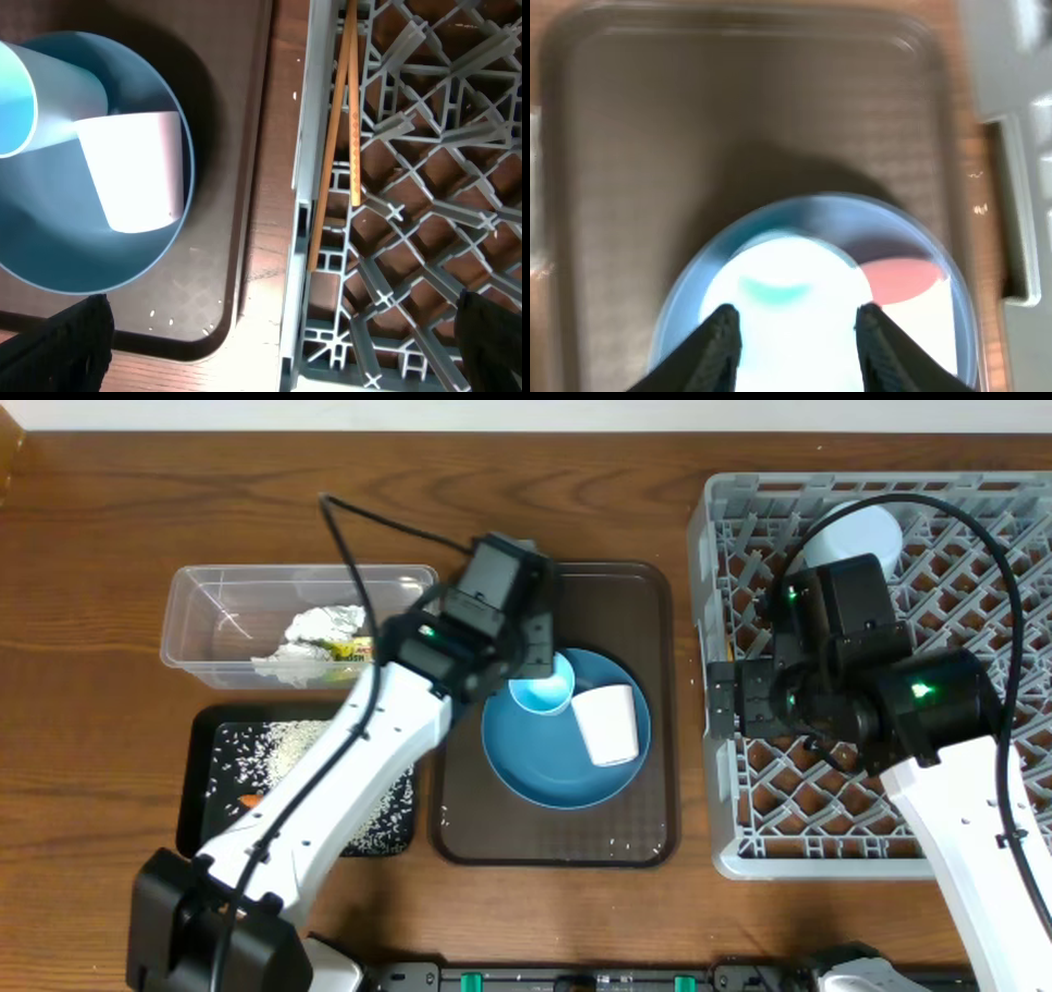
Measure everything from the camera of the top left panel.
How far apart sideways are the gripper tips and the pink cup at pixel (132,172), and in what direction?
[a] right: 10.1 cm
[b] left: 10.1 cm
[b] left: 10.1 cm
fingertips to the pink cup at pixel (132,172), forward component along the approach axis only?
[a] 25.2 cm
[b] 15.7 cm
[b] 15.7 cm
